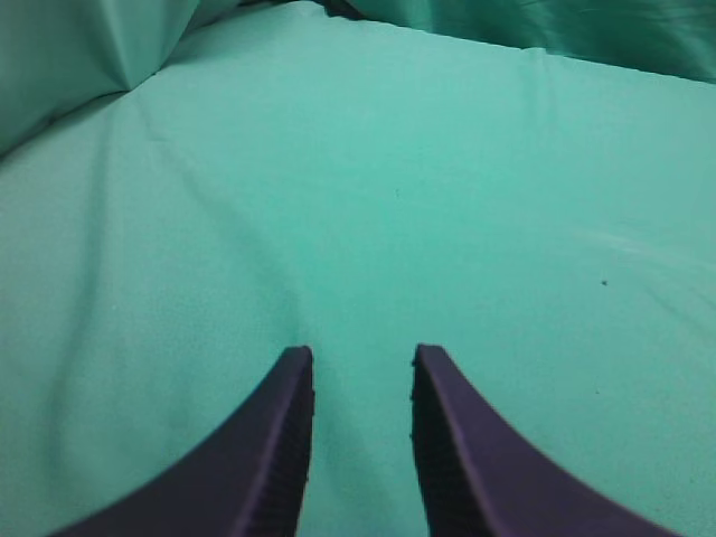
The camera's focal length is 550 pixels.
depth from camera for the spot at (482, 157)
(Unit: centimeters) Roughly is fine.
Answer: 44
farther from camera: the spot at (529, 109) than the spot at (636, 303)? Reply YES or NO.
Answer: YES
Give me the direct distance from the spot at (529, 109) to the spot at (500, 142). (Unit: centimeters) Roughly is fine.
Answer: 7
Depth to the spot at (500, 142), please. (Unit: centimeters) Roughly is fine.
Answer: 46
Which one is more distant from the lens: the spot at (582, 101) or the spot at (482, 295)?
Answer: spot at (582, 101)
